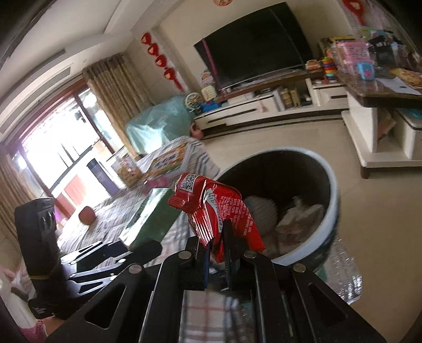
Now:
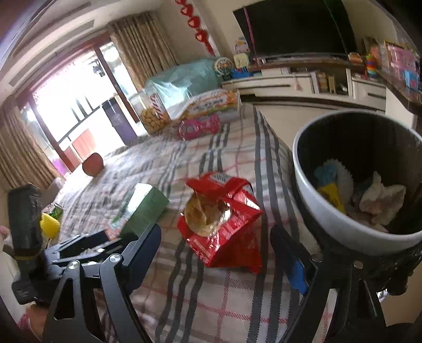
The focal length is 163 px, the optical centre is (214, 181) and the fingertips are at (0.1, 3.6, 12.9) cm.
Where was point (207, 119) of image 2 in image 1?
[160, 178]
